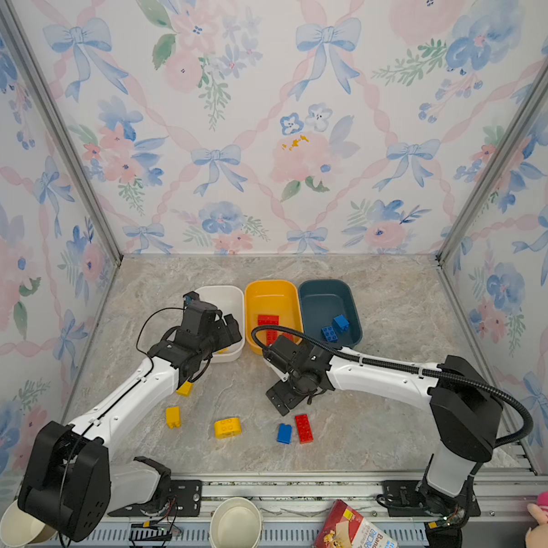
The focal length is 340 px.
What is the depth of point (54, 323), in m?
0.914
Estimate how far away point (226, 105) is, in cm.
87.7
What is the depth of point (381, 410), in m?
0.888
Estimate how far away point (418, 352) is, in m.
0.992
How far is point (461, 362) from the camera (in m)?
0.493
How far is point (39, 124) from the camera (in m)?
0.854
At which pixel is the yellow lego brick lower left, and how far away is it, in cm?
(172, 415), 85.6 cm
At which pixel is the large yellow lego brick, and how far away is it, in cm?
(227, 428), 82.1 cm
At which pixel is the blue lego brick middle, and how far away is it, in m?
(341, 324), 1.019 m
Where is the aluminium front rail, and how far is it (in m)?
(288, 503), 0.757 m
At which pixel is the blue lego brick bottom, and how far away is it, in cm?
(284, 436), 83.6 cm
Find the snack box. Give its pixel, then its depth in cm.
(341, 526), 69.2 cm
